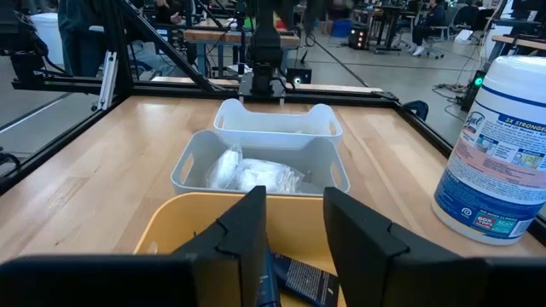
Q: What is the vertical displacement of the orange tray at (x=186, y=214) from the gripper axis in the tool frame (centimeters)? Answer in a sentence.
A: In the eye-in-hand camera, the up/down gap between the gripper's aim and the orange tray is 9.8 centimeters down.
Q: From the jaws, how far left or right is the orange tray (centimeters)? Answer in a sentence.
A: Laterally, the orange tray lies away from the gripper tips by 9.5 centimeters left.
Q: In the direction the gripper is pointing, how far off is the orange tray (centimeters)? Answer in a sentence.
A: The along-axis distance from the fingertips to the orange tray works out to 13.8 centimeters.
